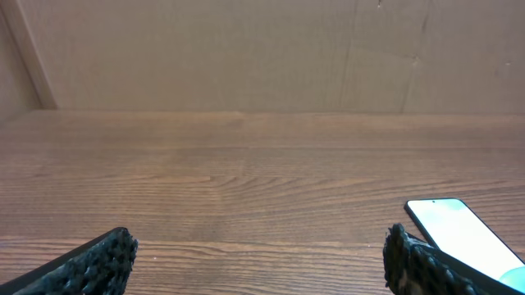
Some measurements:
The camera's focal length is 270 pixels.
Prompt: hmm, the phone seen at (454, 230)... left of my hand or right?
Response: Right

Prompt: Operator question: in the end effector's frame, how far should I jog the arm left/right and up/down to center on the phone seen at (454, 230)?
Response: Right by 22.1 cm and down by 14.7 cm

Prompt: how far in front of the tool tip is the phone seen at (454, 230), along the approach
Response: 16.1 cm

